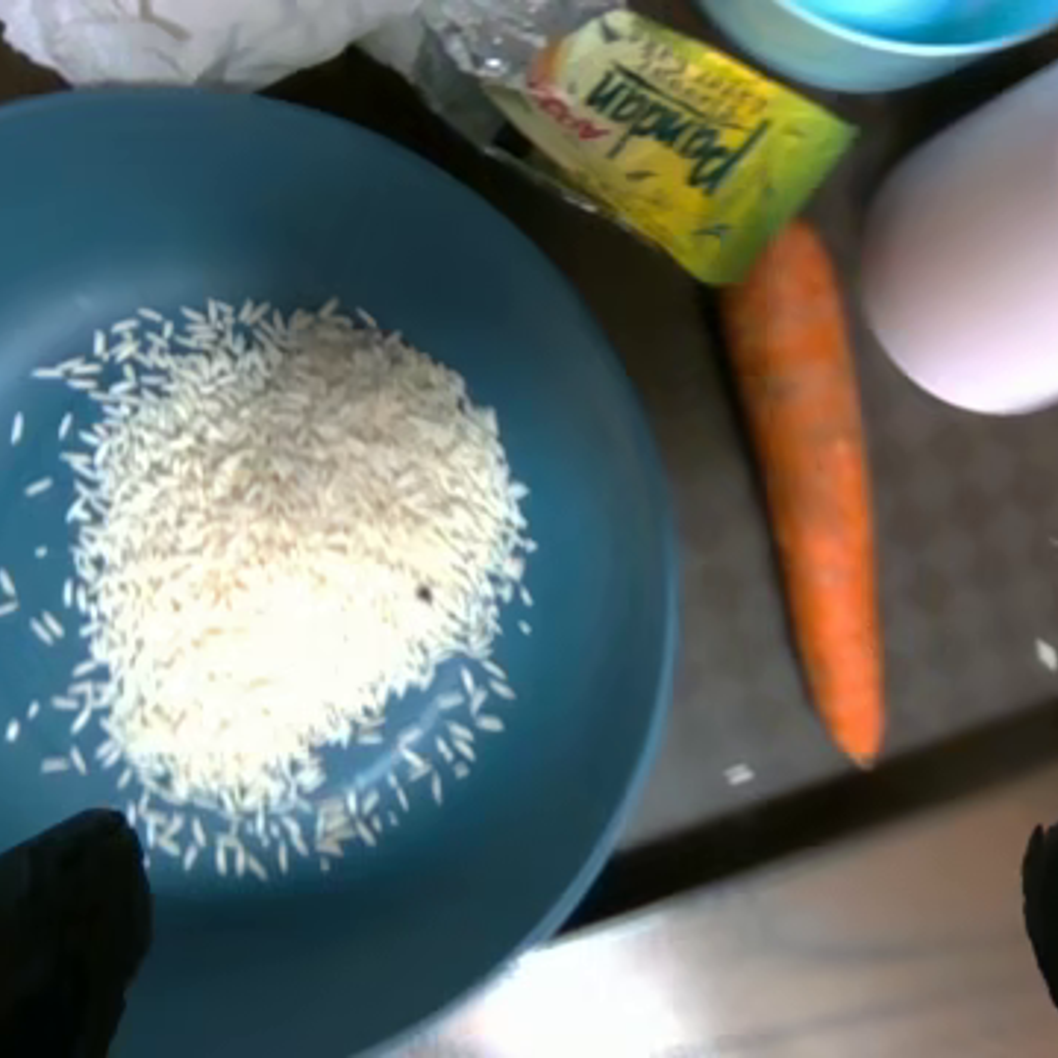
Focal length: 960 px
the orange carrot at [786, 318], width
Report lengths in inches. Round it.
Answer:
1in
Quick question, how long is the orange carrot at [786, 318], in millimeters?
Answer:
128mm
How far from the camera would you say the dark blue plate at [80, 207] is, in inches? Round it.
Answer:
8in
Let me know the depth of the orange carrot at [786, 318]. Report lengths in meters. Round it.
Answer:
0.22m
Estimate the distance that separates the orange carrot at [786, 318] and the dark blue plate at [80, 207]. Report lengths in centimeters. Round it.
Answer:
16cm
